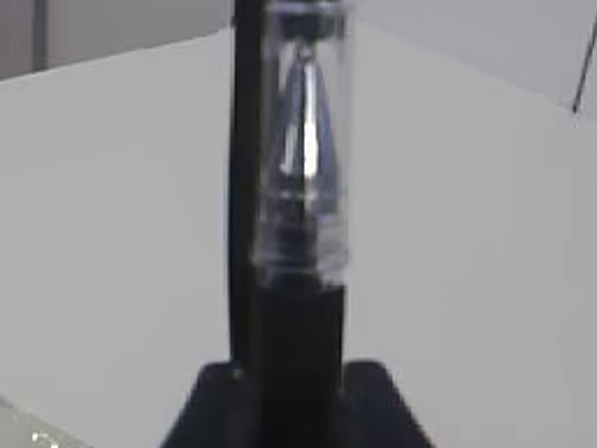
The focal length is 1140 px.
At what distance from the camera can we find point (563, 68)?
37.93 inches

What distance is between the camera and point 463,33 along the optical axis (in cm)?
102.7

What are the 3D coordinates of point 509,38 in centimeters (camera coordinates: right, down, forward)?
(18.6, -16.3, 99.3)

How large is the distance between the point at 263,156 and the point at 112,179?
26.18 inches

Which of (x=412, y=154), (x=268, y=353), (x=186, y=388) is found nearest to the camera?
(x=268, y=353)

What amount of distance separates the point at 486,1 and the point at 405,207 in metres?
0.295

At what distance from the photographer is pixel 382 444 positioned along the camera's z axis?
0.098 m

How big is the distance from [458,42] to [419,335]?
454mm

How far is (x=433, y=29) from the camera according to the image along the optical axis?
1.052 m

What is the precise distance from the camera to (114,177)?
0.768 meters

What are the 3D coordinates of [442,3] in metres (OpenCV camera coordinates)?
(0.132, -0.202, 1.034)

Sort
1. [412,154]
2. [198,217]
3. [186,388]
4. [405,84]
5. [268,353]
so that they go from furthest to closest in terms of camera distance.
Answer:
[405,84], [412,154], [198,217], [186,388], [268,353]

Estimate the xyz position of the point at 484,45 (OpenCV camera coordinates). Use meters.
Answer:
(0.166, -0.160, 1.014)

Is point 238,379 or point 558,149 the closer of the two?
point 238,379

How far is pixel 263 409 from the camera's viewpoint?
0.365 feet

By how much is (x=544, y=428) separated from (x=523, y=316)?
0.105 meters

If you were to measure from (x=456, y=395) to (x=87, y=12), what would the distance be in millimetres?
995

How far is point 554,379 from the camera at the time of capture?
630 millimetres

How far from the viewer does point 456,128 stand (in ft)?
3.018

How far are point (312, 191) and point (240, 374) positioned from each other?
1.9cm

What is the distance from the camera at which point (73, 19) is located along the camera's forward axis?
148.9 cm

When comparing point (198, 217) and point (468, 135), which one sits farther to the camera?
point (468, 135)
